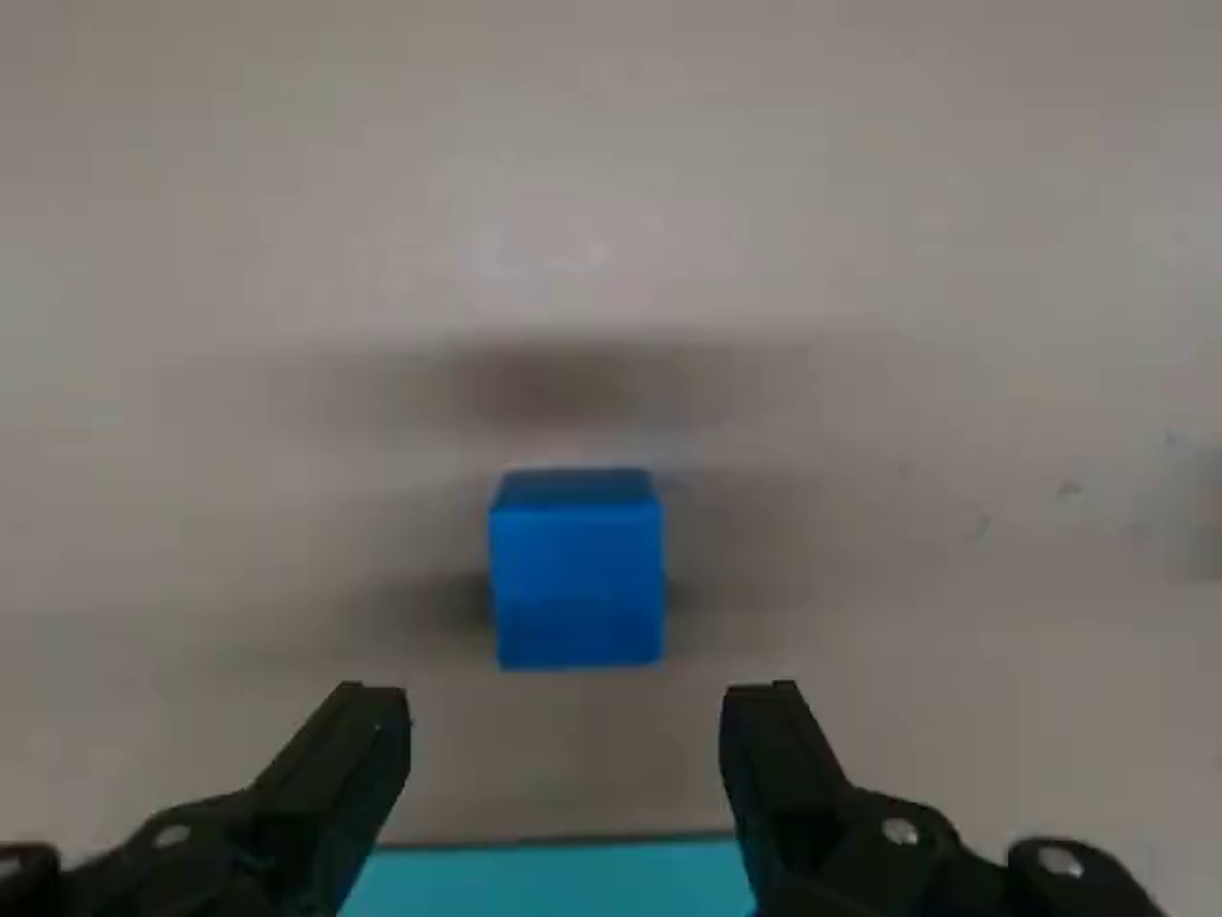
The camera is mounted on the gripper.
[request] Do you know how wide the dark blue block located at 577,566 is?
[reply] 49 mm.
[request] depth of the dark blue block located at 577,566
[reply] 208 mm.
